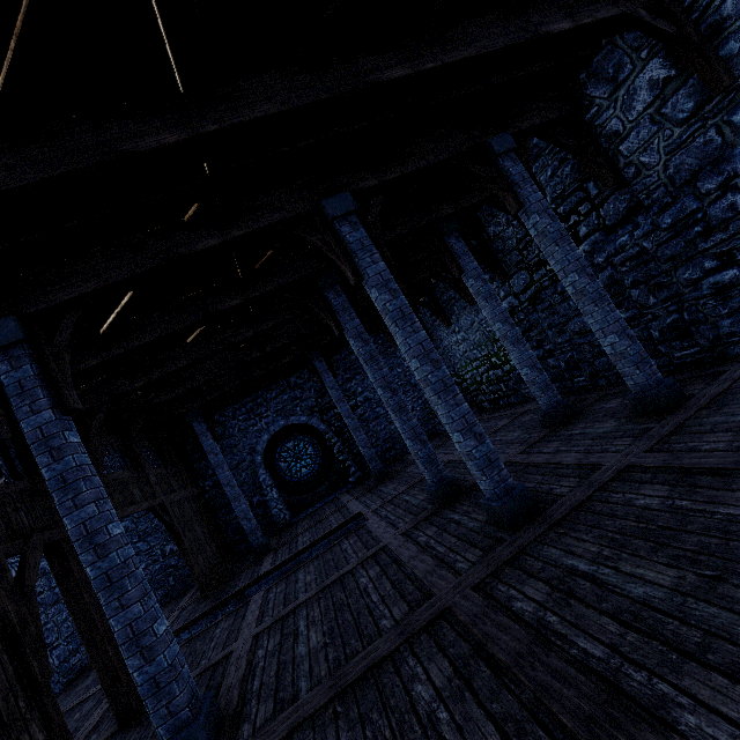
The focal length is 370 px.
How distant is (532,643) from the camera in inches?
119

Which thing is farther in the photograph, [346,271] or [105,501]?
[346,271]

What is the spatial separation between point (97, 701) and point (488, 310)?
38.2 feet

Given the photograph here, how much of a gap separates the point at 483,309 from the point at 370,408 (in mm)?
8838

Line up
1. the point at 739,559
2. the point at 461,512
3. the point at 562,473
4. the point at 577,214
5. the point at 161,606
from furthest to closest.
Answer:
1. the point at 161,606
2. the point at 577,214
3. the point at 461,512
4. the point at 562,473
5. the point at 739,559

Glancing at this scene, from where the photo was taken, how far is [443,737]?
8.86 feet

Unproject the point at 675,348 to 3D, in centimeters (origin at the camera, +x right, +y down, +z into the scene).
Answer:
(606, -42, 733)

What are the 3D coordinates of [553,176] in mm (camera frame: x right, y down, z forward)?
(4249, -4490, 8578)

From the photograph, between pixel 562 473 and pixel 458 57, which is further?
pixel 562 473

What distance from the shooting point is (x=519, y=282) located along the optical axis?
36.2 ft

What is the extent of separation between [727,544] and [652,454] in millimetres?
2059

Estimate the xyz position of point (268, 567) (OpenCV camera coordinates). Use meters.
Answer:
(-2.79, 5.44, 10.20)

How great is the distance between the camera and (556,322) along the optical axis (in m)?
10.1

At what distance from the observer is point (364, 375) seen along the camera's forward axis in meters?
17.0

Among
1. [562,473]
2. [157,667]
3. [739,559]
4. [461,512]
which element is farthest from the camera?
[461,512]

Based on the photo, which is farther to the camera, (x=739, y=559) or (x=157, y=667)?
(x=157, y=667)

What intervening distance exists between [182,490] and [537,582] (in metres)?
12.0

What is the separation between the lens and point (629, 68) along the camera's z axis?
20.9ft

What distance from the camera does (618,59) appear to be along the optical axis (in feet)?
21.1

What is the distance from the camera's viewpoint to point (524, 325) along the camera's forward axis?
11695mm

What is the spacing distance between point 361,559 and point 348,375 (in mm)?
10440

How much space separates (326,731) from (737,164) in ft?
29.5

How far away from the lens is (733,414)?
4773mm
